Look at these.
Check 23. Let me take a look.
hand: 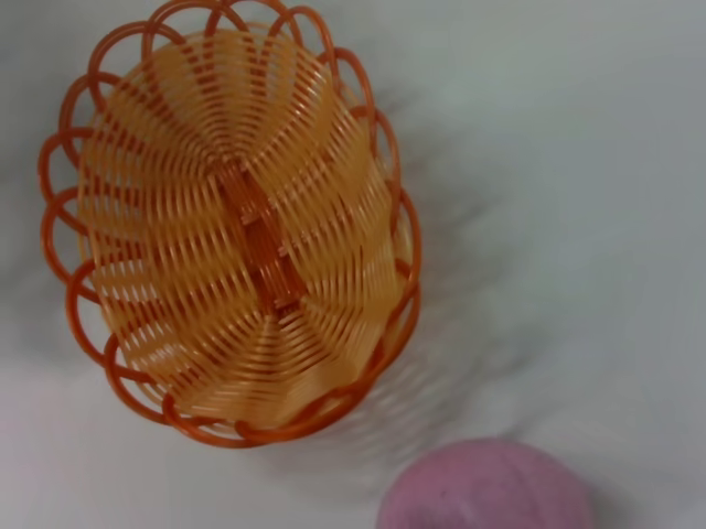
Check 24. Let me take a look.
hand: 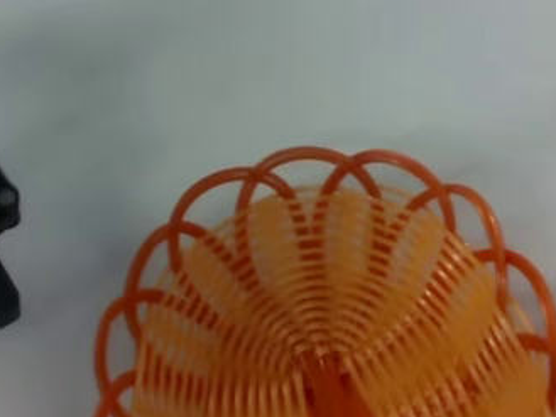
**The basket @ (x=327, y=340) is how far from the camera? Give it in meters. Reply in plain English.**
The depth of the basket @ (x=327, y=340) is 0.309 meters.

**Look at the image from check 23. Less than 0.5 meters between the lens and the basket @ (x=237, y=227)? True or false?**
true

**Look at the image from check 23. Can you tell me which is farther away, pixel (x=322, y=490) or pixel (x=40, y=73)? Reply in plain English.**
Between pixel (x=322, y=490) and pixel (x=40, y=73), the more distant from the lens is pixel (x=40, y=73).

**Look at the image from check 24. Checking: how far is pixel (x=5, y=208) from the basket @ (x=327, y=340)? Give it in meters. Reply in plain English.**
A straight line from pixel (x=5, y=208) to the basket @ (x=327, y=340) would be 0.102 meters long.

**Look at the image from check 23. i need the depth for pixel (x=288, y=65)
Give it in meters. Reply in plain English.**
The image puts pixel (x=288, y=65) at a depth of 0.253 meters.

